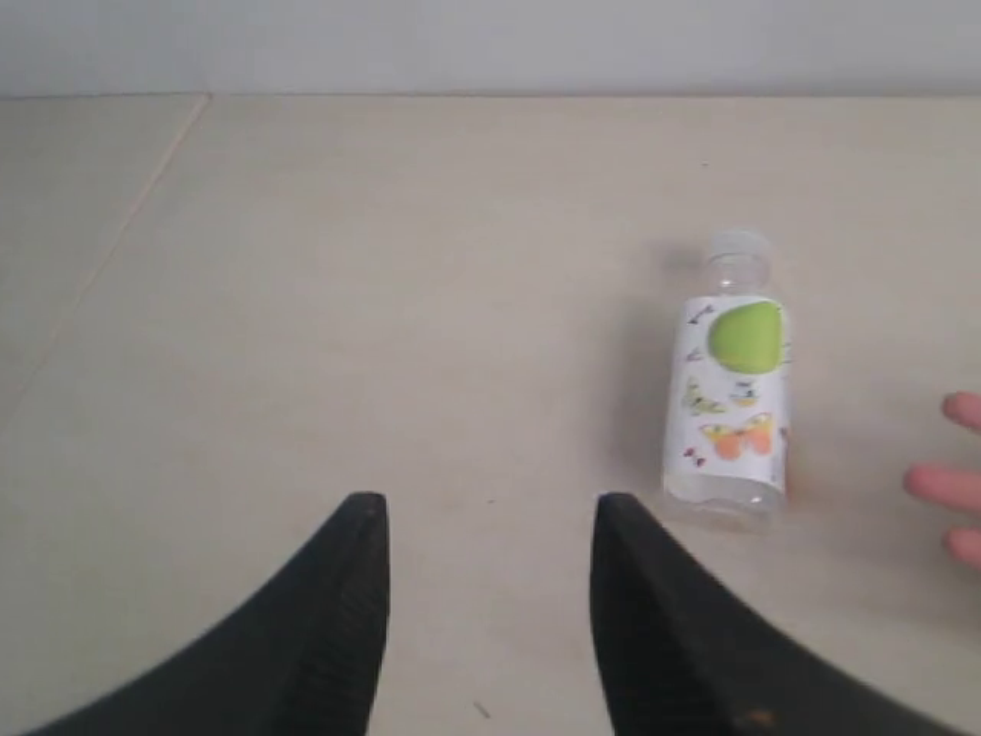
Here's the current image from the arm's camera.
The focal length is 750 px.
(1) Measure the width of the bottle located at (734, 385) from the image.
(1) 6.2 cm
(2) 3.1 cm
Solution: 1
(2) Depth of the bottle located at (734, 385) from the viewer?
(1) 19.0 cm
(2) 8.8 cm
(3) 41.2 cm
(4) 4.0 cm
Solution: 3
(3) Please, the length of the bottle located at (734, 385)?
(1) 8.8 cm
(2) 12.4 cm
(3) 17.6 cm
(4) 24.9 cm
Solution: 3
